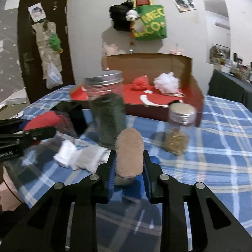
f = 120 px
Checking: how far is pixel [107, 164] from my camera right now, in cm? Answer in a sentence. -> Along the camera's viewing axis, pixel [107, 164] is 9.3 cm out.
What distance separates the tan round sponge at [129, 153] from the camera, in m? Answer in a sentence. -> The distance between the lens and the tan round sponge at [129, 153] is 0.099 m.
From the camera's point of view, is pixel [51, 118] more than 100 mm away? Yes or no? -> yes
